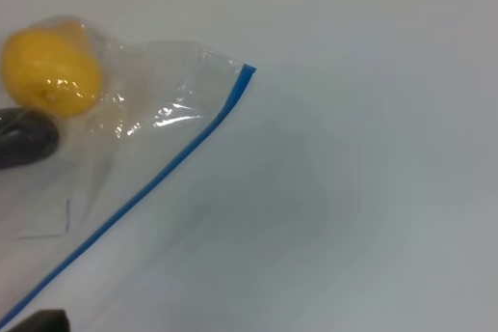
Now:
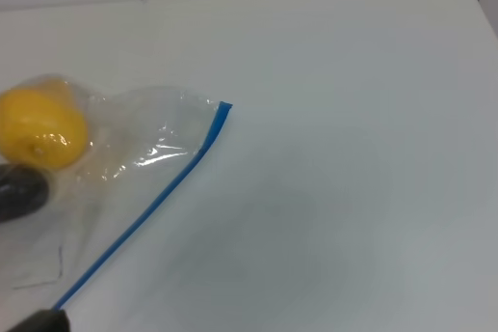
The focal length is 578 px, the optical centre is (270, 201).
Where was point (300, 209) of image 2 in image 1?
[317, 186]
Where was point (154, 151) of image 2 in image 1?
[171, 110]
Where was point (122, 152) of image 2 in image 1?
[137, 108]
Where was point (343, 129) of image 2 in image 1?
[368, 105]
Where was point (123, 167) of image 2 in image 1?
[138, 125]
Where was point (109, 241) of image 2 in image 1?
[118, 200]
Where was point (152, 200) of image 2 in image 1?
[165, 161]
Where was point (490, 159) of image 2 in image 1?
out of view
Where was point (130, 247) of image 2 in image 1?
[140, 208]
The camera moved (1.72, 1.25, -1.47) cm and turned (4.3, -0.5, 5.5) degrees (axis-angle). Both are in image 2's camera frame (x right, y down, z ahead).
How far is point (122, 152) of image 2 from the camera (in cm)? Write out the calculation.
In image 1: (137, 108)
Lens distortion: small
Without the rotation = (137, 108) rotated by (-4.3, 0.5, -5.5) degrees = (137, 165)
Shift in x = 137 − 122 = 15 px
Pixels from centre = 137 − 270 = -133 px
Depth = (focal length × move right − pixels from centre × move ahead) ÷ shift = (578 × 1.72 − (-133) × (-1.47)) ÷ 15 = (994.16 − 195.51) ÷ 15 = 798.65 ÷ 15 = 53.2 cm
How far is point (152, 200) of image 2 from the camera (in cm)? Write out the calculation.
In image 1: (165, 161)
Lens distortion: small
Without the rotation = (165, 161) rotated by (-4.3, 0.5, -5.5) degrees = (169, 214)
Shift in x = 169 − 152 = 17 px
Pixels from centre = 169 − 270 = -101 px
Depth = (focal length × move right − pixels from centre × move ahead) ÷ shift = (578 × 1.72 − (-101) × (-1.47)) ÷ 17 = (994.16 − 148.47) ÷ 17 = 845.69 ÷ 17 = 49.7 cm
